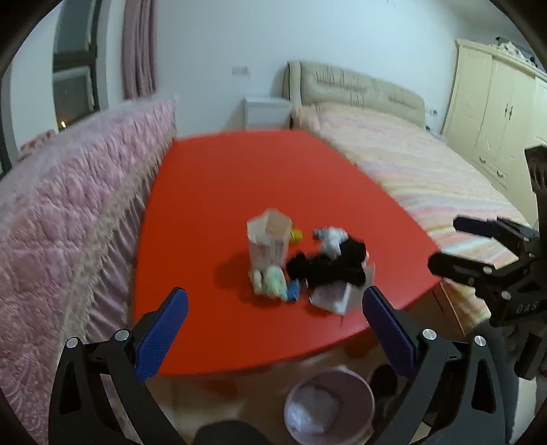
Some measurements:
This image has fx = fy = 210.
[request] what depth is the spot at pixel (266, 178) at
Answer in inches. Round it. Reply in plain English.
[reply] The spot at pixel (266, 178) is at a depth of 18 in.
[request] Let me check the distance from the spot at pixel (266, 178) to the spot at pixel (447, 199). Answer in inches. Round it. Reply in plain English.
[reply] A straight line from the spot at pixel (266, 178) to the spot at pixel (447, 199) would be 28 in long.
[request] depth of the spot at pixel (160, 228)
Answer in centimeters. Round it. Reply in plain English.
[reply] The estimated depth of the spot at pixel (160, 228) from the camera is 32 cm.
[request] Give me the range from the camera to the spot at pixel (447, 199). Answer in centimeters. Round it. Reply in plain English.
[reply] Relative to the camera, the spot at pixel (447, 199) sits at a depth of 62 cm.
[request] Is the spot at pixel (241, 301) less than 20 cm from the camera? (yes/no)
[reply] No
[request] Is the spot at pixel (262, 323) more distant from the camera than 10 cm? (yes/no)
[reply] Yes
